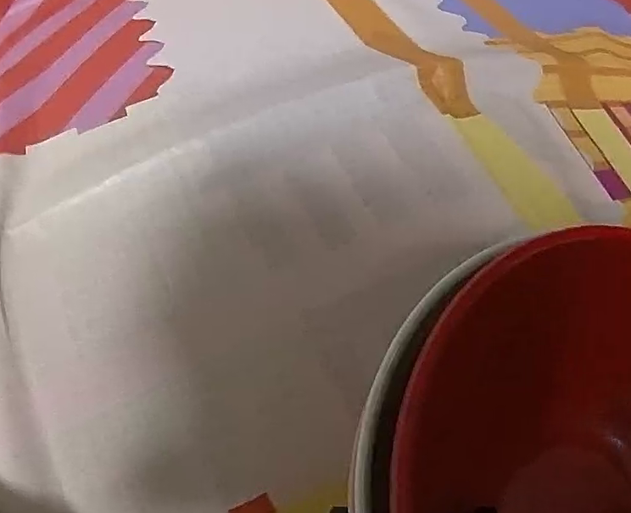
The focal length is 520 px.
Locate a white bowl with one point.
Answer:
[372, 410]

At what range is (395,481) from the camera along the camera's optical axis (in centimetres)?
7.0

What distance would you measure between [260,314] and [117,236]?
2.62 inches

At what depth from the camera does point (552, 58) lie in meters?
0.27

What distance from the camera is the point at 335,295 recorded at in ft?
0.59

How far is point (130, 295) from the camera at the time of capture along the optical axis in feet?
0.58

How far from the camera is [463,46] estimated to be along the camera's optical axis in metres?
0.27

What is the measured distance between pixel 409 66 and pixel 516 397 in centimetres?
17.9

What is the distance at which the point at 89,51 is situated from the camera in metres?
0.26

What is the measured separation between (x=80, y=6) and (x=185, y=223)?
21.1 cm

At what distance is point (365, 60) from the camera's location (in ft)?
0.82

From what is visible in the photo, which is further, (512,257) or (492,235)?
(492,235)

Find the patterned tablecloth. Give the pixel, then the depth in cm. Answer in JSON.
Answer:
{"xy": [164, 258], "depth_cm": 18.6}

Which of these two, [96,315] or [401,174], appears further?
[401,174]

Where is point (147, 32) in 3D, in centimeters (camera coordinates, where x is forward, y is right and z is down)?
(26.7, -9.8, -13.0)

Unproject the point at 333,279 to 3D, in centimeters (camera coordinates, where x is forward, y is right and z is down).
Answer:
(18.4, 0.6, 0.8)

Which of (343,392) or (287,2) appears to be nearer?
(343,392)

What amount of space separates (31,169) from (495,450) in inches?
8.58

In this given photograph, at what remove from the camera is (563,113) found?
24.6 centimetres
